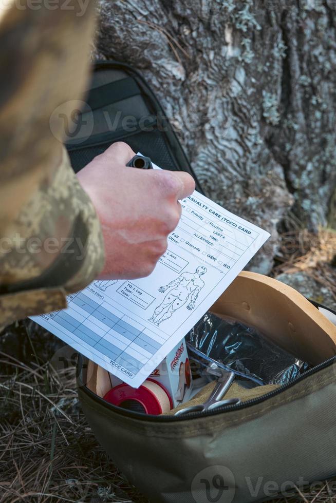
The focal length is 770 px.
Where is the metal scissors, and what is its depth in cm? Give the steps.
Pixel: (214, 396)
Edge pixels: (175, 415), (234, 376)
Span in pixels = √((234 − 175)² + (415 − 376)²) = 71 px
Real span ≈ 6.6 cm
Distance = focal length × real span / span in pixels = 770 × 6.6 / 71 = 71.6 cm
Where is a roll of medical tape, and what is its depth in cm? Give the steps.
Pixel: (141, 398)
Edge pixels: (105, 394), (171, 400)
Span in pixels = √((171 − 105)² + (400 − 394)²) = 66 px
Real span ≈ 6.3 cm
Distance = focal length × real span / span in pixels = 770 × 6.3 / 66 = 73.5 cm
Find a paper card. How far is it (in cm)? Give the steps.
Pixel: (159, 295)
Edge pixels: (83, 353), (247, 221)
Span in pixels = √((247 − 83)² + (353 − 221)²) = 211 px
Real span ≈ 20.5 cm
Distance = focal length × real span / span in pixels = 770 × 20.5 / 211 = 74.8 cm
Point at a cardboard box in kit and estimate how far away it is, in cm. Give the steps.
Pixel: (172, 374)
Edge pixels: (113, 386), (190, 371)
Span in pixels = √((190 − 113)² + (386 − 371)²) = 78 px
Real span ≈ 7.7 cm
Distance = focal length × real span / span in pixels = 770 × 7.7 / 78 = 76.0 cm
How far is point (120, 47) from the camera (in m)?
0.889
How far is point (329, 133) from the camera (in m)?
1.086
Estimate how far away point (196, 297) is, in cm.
74.4
